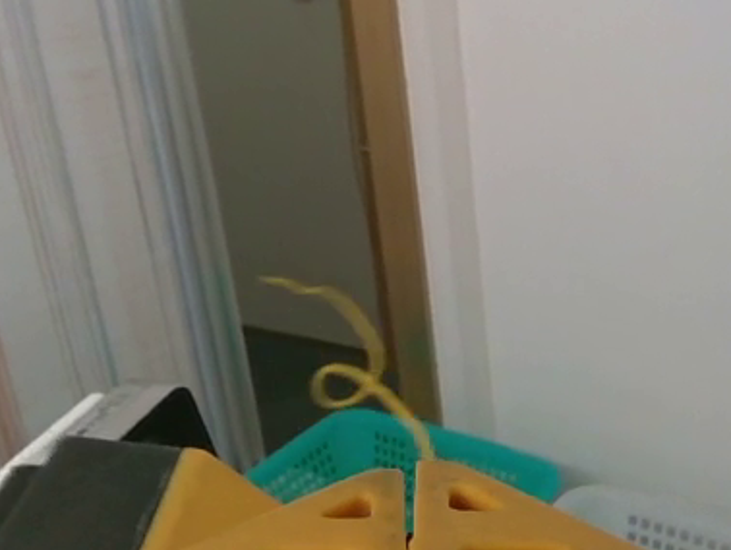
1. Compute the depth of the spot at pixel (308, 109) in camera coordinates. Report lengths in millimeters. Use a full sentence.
The distance from the camera to the spot at pixel (308, 109) is 2715 mm.
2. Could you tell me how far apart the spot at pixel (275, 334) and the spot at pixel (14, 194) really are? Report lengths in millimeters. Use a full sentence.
The 3D distance between the spot at pixel (275, 334) and the spot at pixel (14, 194) comes to 2549 mm.
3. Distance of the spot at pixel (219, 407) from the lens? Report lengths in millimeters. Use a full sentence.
Relative to the camera, the spot at pixel (219, 407) sits at a depth of 913 mm.
